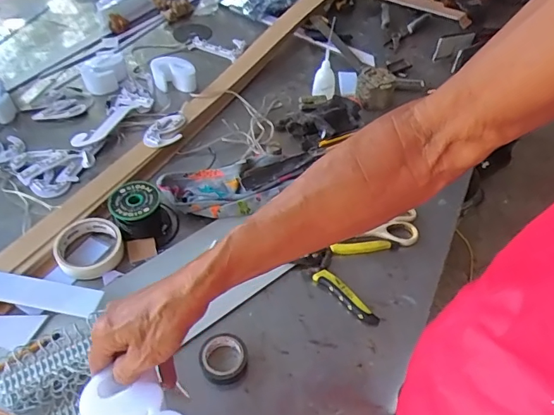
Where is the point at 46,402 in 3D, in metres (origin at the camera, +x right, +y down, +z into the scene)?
(-0.253, 0.214, 0.516)

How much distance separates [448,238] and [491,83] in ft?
1.39

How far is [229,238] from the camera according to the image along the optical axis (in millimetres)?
390

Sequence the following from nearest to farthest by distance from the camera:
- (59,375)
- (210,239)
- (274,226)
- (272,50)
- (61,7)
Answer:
(274,226) < (59,375) < (210,239) < (272,50) < (61,7)

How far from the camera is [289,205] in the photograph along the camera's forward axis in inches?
15.34

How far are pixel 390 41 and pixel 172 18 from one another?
1.730 ft

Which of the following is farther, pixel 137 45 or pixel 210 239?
pixel 137 45

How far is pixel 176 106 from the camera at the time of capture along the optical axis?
91.6cm

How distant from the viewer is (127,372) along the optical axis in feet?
1.31

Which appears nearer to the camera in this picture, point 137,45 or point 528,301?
point 528,301

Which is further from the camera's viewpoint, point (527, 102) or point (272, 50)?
point (272, 50)

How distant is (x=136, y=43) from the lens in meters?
1.05

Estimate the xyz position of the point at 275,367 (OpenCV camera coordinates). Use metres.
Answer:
(-0.002, 0.194, 0.568)

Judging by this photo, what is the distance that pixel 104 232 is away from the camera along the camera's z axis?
697 mm

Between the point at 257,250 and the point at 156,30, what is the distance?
873 mm

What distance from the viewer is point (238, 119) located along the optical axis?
882mm

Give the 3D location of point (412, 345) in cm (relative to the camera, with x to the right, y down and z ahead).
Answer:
(16.8, 17.2, 58.6)

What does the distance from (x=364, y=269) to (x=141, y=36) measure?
773mm

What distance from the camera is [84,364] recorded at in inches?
21.36

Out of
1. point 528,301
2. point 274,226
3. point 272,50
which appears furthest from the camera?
point 272,50

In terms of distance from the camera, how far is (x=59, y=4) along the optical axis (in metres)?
1.16

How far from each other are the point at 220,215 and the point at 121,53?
52.3 cm

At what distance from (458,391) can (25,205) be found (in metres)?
0.68
